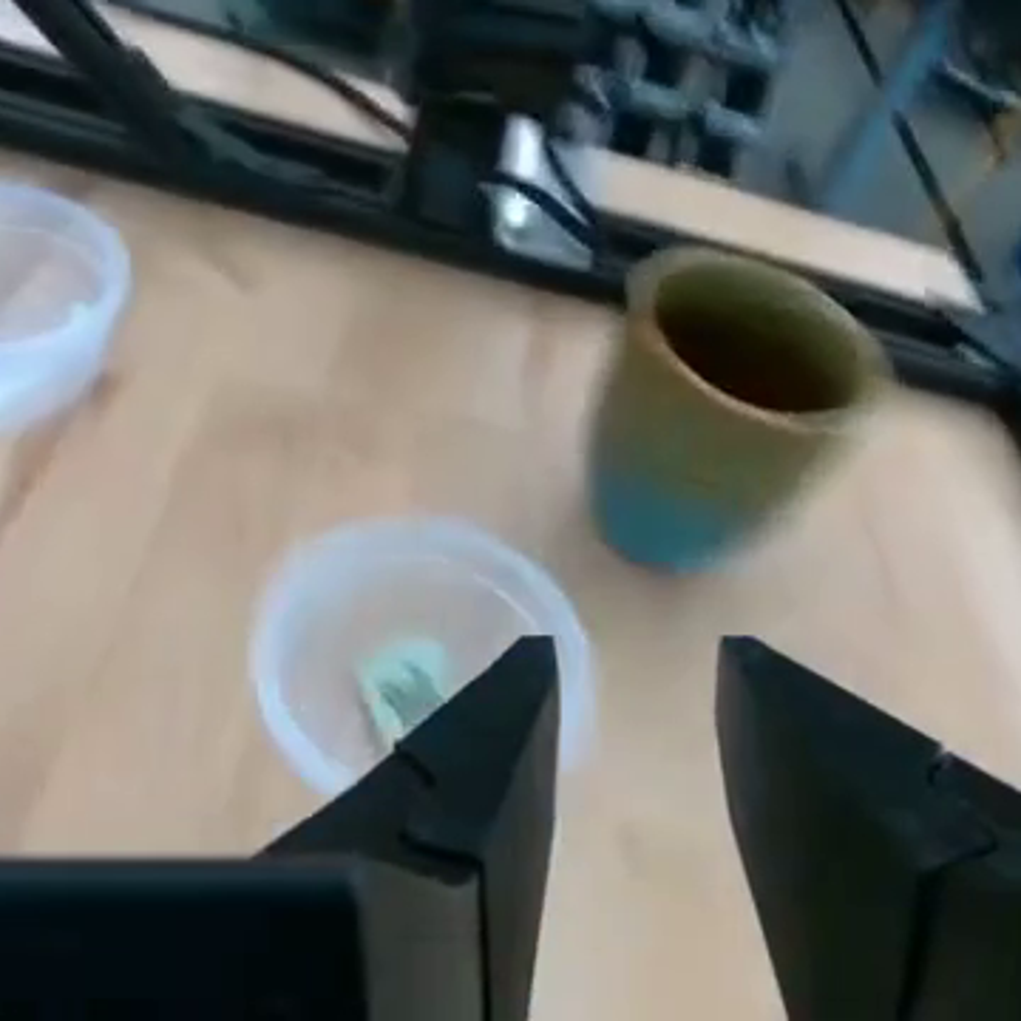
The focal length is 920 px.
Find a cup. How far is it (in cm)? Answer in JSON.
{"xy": [750, 378], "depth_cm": 38.1}
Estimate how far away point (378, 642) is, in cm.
33.4
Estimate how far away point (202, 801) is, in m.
0.289
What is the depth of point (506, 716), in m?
0.082
